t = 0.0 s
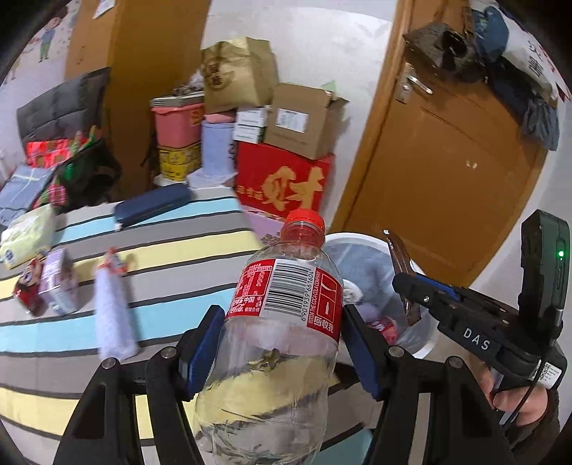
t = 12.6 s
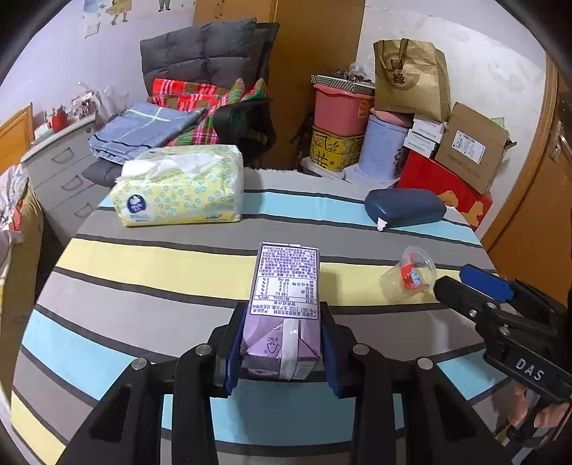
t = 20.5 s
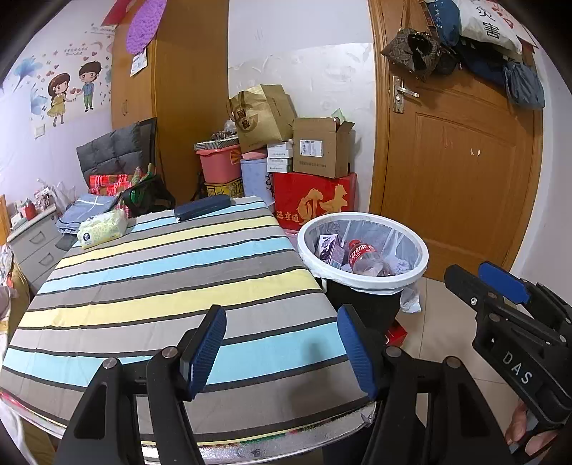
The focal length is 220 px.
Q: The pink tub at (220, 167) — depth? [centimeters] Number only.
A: 106.3
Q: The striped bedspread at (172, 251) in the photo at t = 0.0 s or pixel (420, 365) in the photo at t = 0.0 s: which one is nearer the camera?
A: pixel (420, 365) in the photo at t = 0.0 s
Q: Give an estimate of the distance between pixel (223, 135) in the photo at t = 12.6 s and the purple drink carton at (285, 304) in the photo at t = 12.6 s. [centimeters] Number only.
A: 44.4
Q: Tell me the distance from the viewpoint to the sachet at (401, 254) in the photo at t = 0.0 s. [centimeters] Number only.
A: 18.0
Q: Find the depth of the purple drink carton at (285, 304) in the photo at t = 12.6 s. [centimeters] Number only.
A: 9.0
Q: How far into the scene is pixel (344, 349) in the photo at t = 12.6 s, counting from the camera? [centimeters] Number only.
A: 7.6
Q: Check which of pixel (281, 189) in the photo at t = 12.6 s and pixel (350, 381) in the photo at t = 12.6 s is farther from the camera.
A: pixel (281, 189) in the photo at t = 12.6 s
